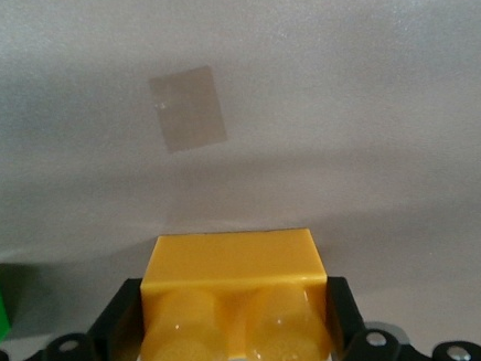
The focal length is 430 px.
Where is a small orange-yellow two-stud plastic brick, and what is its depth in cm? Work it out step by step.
Pixel: (232, 295)
Edges: (143, 315), (324, 306)
Apparent size = sqrt((324 - 143)**2 + (315 - 306)**2) = 181 px
Physical size ~ 6.1 cm
Depth = focal length * physical size / apparent size = 430 * 6.1 / 181 = 14.5 cm
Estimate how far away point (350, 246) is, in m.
0.187
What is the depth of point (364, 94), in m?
0.174
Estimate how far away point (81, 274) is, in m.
0.179
